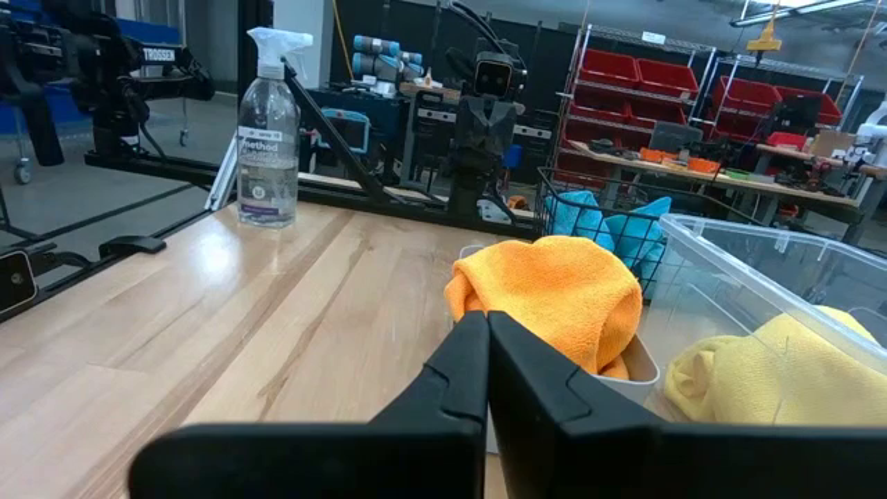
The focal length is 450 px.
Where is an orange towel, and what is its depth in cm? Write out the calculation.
Location: (556, 282)
Opposite edges: (469, 258), (636, 324)
Span in pixels = √((636 - 469)² + (324 - 258)²) = 180 px
Physical span ≈ 13.2 cm
Depth = focal length × physical span / span in pixels = 450 × 13.2 / 180 = 33.0 cm
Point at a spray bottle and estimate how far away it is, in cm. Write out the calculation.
Location: (269, 110)
Opposite edges: (261, 224), (280, 30)
Span in pixels = √((280 - 261)² + (224 - 30)²) = 195 px
Physical span ≈ 25.2 cm
Depth = focal length × physical span / span in pixels = 450 × 25.2 / 195 = 58.2 cm
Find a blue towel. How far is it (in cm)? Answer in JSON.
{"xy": [577, 221], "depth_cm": 52.8}
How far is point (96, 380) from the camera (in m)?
0.303
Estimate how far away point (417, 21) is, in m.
3.963
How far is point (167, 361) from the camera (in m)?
0.337
